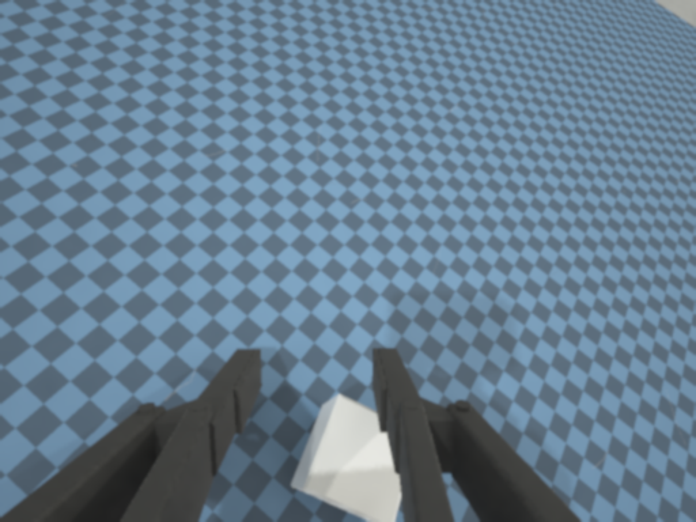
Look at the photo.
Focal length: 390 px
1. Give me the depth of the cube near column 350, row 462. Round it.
14 cm.
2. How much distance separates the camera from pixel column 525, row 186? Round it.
28 cm.
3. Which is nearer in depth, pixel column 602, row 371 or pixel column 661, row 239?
Pixel column 602, row 371.
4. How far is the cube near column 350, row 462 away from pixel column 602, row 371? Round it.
17 cm.
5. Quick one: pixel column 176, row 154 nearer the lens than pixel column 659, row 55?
Yes.
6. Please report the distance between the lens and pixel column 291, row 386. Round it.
17 cm.
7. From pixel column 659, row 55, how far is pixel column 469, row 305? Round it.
44 cm.
